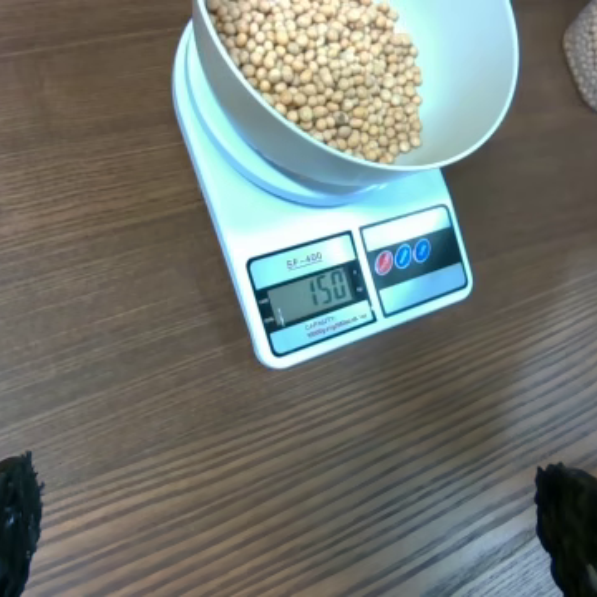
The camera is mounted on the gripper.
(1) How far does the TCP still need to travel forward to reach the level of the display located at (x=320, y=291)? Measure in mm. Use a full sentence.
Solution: Along the tool axis, the display located at (x=320, y=291) sits beyond the tool tip by 204 mm.
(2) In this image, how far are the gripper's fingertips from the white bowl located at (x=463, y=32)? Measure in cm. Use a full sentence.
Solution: From the fingertips, the distance to the white bowl located at (x=463, y=32) comes to 28.6 cm.
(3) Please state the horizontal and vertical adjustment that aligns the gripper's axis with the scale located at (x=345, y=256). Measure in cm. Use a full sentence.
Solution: The alignment correction needed for the scale located at (x=345, y=256) in the end effector's frame is 2.5 cm to the right and 4.2 cm down.
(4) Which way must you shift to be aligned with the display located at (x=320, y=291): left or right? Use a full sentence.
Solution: To bring the tool in line with the display located at (x=320, y=291), nudge it right.
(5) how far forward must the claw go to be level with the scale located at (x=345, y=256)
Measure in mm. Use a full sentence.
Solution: Moving straight along its axis, the tool tip reaches the level of the scale located at (x=345, y=256) after 219 mm.
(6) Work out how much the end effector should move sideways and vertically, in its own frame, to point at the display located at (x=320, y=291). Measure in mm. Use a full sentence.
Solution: The in-plane displacement from the gripper axis to the display located at (x=320, y=291) amounts to 10 mm to the right and 57 mm down.
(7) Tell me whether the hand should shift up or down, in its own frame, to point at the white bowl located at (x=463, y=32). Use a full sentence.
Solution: To aim directly at the white bowl located at (x=463, y=32), the end effector must shift, in its own frame, up.
